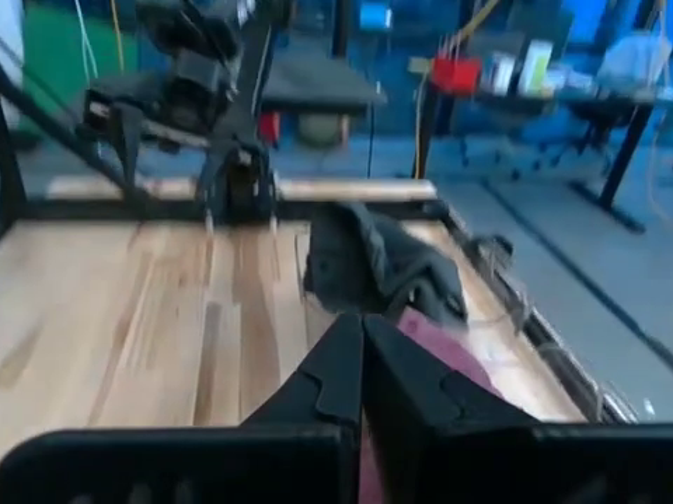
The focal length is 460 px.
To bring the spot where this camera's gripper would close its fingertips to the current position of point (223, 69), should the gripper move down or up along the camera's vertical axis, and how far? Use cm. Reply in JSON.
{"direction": "up", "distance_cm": 20.3}

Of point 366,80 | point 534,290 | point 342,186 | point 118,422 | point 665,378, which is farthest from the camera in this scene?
point 534,290

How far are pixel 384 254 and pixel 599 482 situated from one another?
1.444 ft

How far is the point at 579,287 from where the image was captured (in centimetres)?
229.0

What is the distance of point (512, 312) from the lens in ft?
2.067

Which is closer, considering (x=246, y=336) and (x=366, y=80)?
(x=246, y=336)

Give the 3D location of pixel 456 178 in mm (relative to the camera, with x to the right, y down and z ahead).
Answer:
(879, -542, 3392)

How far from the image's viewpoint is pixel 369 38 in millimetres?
3489

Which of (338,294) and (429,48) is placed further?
(429,48)

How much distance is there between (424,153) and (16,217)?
7.752 ft

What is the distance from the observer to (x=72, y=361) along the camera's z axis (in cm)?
48.6

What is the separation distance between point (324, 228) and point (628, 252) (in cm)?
271.5

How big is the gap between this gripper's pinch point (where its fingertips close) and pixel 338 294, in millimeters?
380

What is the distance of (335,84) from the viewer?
3.839 ft

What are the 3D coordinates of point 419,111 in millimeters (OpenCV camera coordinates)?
(480, -816, 2658)

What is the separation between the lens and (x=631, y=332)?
2.020m

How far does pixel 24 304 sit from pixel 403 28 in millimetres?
3509

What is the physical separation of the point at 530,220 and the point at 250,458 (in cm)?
311.9

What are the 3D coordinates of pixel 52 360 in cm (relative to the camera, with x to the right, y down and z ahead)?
(-31.1, 11.9, 48.5)

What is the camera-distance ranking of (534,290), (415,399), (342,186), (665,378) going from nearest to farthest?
1. (415,399)
2. (342,186)
3. (665,378)
4. (534,290)

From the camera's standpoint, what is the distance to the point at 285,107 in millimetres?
1042

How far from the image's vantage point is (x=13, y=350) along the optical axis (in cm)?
49.1

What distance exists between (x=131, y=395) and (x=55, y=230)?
1.322 ft

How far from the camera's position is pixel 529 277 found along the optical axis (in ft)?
7.638

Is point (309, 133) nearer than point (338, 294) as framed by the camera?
No

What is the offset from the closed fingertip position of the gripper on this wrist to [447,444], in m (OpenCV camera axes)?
(0.006, 0.004, -0.054)

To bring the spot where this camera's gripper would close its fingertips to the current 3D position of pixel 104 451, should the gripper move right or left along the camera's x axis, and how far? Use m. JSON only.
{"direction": "left", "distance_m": 0.025}
